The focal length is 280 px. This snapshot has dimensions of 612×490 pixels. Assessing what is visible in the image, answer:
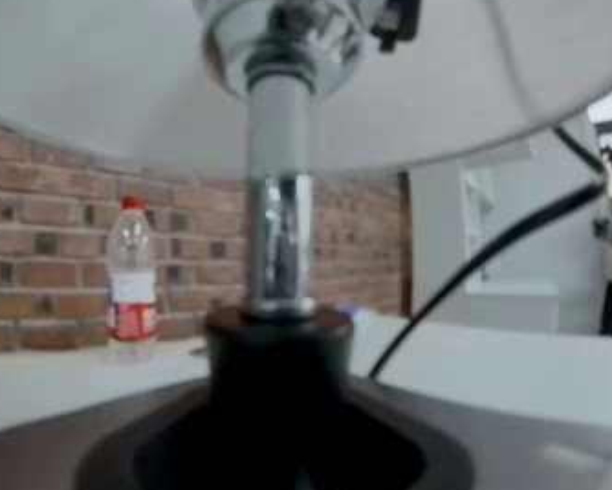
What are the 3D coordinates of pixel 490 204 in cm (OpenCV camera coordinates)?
(128.3, -27.1, 176.9)

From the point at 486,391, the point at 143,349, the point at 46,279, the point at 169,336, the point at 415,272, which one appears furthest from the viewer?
the point at 415,272

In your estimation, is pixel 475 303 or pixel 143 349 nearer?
pixel 143 349

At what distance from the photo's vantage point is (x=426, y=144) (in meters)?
0.135

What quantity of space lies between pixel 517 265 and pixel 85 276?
2.273 m

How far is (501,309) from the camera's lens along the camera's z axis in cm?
96.1

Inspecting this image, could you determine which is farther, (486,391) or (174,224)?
(174,224)

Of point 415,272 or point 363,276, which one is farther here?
point 415,272

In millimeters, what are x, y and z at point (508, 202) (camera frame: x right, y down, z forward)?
(1447, -289, 1774)

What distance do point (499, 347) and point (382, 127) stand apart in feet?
1.502

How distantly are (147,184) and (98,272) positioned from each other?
8.13 inches

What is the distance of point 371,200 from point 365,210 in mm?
65

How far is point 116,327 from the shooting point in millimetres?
290

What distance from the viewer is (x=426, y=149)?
5.40 inches

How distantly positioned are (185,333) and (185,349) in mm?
197

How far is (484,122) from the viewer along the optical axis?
123 mm

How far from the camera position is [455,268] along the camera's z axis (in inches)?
43.35

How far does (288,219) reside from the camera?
0.241ft

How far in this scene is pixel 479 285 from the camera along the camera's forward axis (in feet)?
3.895

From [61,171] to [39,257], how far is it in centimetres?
16.7

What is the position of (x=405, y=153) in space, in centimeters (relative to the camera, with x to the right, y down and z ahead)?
(5.3, -4.8, 13.9)

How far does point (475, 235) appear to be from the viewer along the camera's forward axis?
4.097 feet

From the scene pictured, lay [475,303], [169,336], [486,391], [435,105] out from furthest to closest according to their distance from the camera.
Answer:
[475,303]
[169,336]
[486,391]
[435,105]
